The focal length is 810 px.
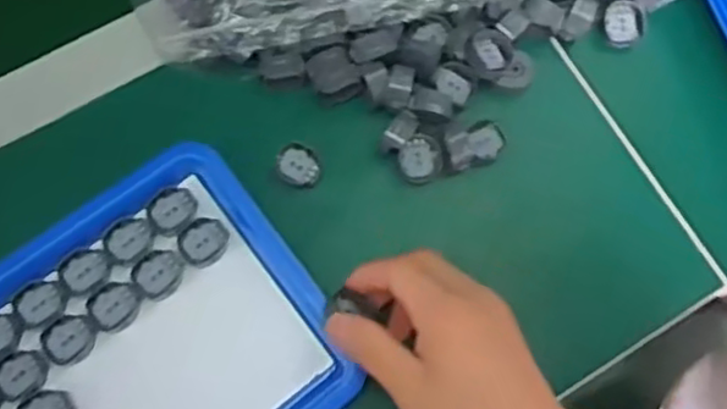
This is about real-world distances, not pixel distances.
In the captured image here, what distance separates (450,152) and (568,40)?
0.115 meters

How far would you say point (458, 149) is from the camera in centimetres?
48.7

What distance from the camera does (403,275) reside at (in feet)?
1.385

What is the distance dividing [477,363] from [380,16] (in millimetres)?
214

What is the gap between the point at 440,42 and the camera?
0.508 m

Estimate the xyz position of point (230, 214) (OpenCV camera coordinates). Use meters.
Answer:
(-0.079, 0.006, 0.481)

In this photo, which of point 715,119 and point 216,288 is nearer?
point 216,288

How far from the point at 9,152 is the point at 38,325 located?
115 millimetres

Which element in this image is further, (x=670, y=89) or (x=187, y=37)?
(x=670, y=89)

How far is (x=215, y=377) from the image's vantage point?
467mm

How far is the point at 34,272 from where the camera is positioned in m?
0.461

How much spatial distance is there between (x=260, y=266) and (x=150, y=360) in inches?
3.17

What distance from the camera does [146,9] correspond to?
50.5 centimetres

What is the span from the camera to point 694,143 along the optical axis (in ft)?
1.727

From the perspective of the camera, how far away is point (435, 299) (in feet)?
1.347

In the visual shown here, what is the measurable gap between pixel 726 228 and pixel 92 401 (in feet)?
1.291

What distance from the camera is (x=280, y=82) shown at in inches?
19.71

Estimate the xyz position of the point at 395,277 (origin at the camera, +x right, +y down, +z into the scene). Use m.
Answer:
(0.016, 0.038, 0.425)

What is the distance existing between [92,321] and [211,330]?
6.7cm

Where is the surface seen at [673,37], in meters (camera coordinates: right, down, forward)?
(0.200, -0.108, 0.522)
